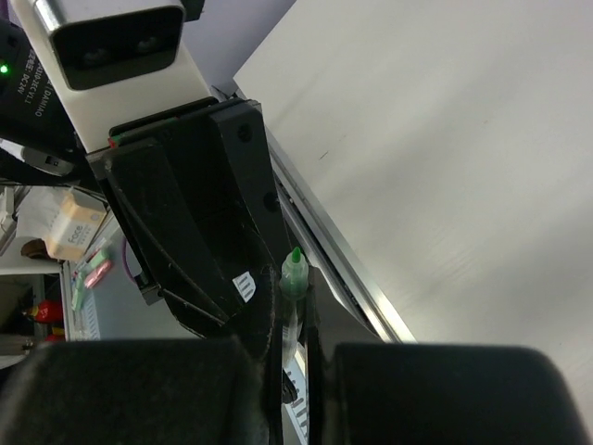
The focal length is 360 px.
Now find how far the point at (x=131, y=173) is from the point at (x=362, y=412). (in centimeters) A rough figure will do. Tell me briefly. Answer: Close to 12 cm.
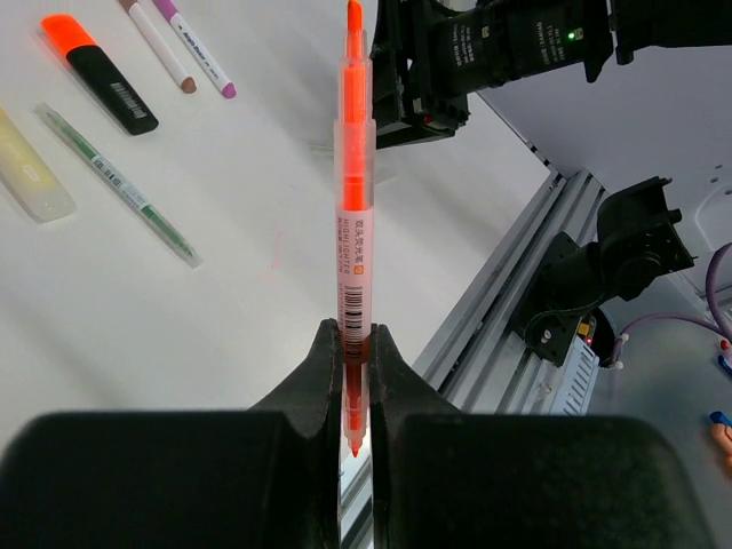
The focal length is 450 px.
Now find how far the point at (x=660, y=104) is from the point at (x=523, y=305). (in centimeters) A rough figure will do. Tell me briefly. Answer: Close to 40 cm.
